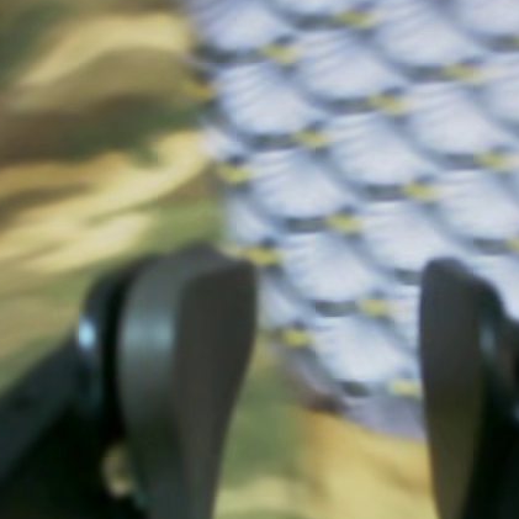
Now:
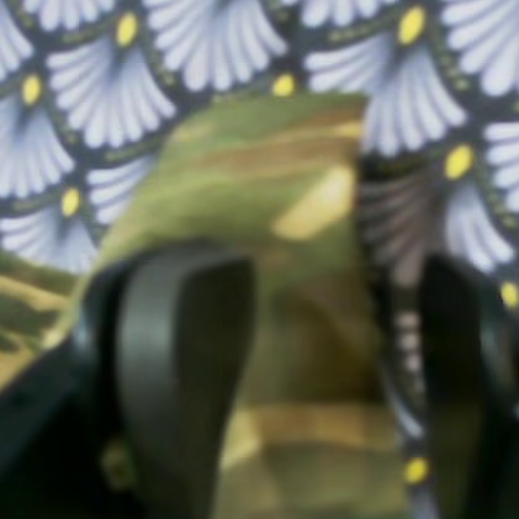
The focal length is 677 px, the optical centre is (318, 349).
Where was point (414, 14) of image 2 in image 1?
out of view
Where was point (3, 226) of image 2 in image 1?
out of view
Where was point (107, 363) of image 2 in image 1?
on the gripper
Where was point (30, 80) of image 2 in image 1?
out of view
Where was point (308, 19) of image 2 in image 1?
out of view
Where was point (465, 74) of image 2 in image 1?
out of view
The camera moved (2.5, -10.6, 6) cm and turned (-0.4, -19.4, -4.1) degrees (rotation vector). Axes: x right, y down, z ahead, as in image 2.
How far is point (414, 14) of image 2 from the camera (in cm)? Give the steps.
In image 1: out of view, so can't triangulate
Depth by eye ~ 12.7 cm
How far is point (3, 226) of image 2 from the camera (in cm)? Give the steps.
In image 1: out of view, so can't triangulate
Depth by eye ~ 16.2 cm
